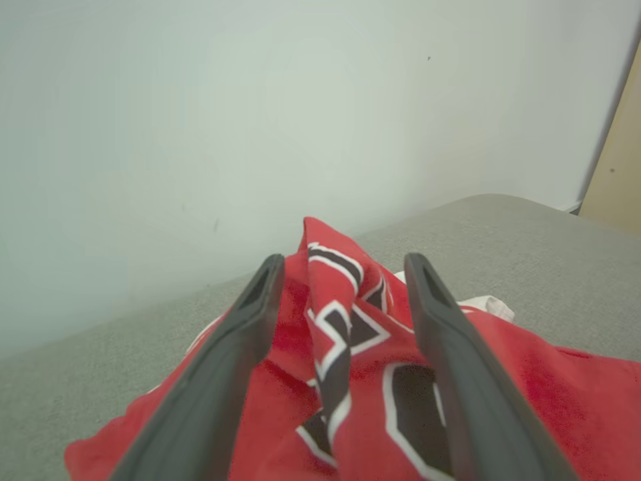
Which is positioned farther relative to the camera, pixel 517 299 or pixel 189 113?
pixel 189 113

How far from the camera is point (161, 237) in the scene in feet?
1.36

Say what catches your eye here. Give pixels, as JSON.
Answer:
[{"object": "garment", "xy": [341, 314]}]

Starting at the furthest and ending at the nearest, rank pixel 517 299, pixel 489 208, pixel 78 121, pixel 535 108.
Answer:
1. pixel 535 108
2. pixel 489 208
3. pixel 78 121
4. pixel 517 299

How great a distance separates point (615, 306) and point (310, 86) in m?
0.43

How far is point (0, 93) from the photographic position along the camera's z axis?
295 millimetres

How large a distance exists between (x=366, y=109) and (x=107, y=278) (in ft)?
1.40

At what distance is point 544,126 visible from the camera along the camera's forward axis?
0.77m

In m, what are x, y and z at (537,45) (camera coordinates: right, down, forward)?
(0.459, -0.414, 0.649)

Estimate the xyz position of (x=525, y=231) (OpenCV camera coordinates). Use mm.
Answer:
(280, -12, 418)

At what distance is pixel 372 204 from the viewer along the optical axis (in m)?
0.58

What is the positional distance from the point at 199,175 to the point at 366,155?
26.2 cm

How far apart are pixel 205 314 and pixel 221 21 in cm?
31.8

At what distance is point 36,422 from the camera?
18.3 centimetres

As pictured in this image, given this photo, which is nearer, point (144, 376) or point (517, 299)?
point (144, 376)

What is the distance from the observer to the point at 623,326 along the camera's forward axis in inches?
9.84

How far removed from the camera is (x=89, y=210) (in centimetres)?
36.3

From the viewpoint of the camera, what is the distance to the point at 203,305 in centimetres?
28.6
